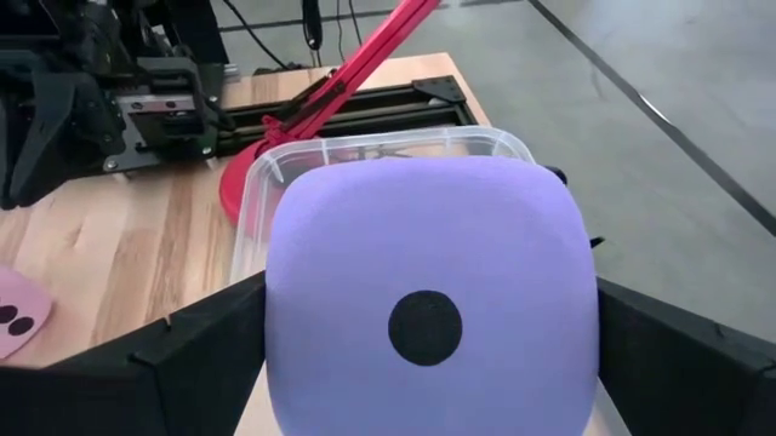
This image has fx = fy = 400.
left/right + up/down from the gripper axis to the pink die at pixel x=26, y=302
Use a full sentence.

The gripper should go 12.3 in to the left and 4.9 in down.

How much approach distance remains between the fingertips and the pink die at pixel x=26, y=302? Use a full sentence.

Ignoring sideways offset, the pink die at pixel x=26, y=302 is ahead of the fingertips along the gripper's axis by 7.3 in.

